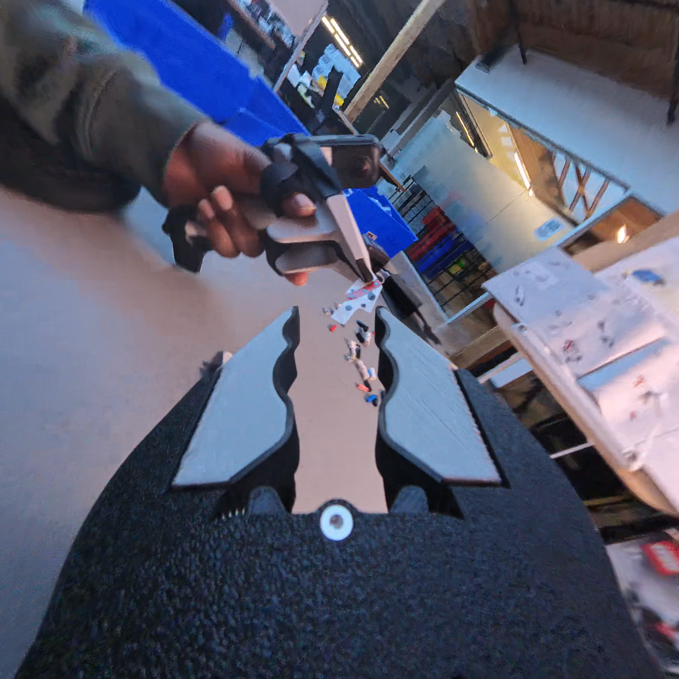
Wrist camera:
Report the depth value at the point at (424,334). Measure in inches.

25.8 inches

Who is nearer to the camera, the point at (199,649) or the point at (482,116)?

The point at (199,649)

how far away is the point at (87,94) from the camera in this shot
Measure in inches.

7.4 inches

I want the depth gap: how far behind the point at (99,305) is the point at (393,15)? Measure in inches.

183.5 inches

Could you estimate how far the point at (552,40) is from the camera? Measure in inches.

154.0 inches

What is the direct line distance between the point at (99,305) and the point at (424,334)? Measure in inches.

23.0 inches

What's the as-the-crow-flies distance from the point at (482,116) to the point at (87,94)? Measure in inches.

247.1 inches

Between the point at (393,15) and the point at (199,649), what's the distance? Measure in inches.

292.0 inches

